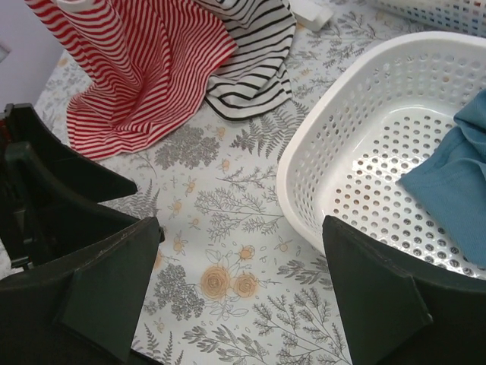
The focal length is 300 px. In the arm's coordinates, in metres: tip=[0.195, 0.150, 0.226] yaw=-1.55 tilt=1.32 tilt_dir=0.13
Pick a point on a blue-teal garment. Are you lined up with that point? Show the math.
Blue-teal garment: at (448, 182)
Spot straight below the gripper: (319, 277)
Gap right in the image ≈ 0.139 m
Gap up in the image ≈ 0.079 m
Image right, in the arm's axes = (cos(yaw), sin(yaw)) = (cos(-1.55), sin(-1.55)) = (0.021, -1.000)
Image up, in the arm's axes = (-sin(yaw), cos(yaw)) = (1.000, 0.021)
Move = gap right × image right + gap up × image up = 0.139 × (0.021, -1.000) + 0.079 × (1.000, 0.021) = (0.082, -0.137) m
New position = tip + move = (0.195, 0.150) + (0.082, -0.137) = (0.277, 0.013) m
Length of the move = √(0.082² + (-0.137)²) = 0.160 m
Lined up (within 0.02 m)? 0.160 ≥ 0.02, so no
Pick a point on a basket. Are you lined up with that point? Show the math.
Basket: at (382, 119)
Spot straight below the gripper: (319, 277)
Gap right in the image ≈ 0.097 m
Gap up in the image ≈ 0.180 m
Image right, in the arm's axes = (cos(yaw), sin(yaw)) = (cos(-1.55), sin(-1.55)) = (0.021, -1.000)
Image up, in the arm's axes = (-sin(yaw), cos(yaw)) = (1.000, 0.021)
Move = gap right × image right + gap up × image up = 0.097 × (0.021, -1.000) + 0.180 × (1.000, 0.021) = (0.182, -0.093) m
New position = tip + move = (0.195, 0.150) + (0.182, -0.093) = (0.377, 0.057) m
Length of the move = √(0.182² + (-0.093)²) = 0.204 m
Lined up (within 0.02 m)? 0.204 ≥ 0.02, so no
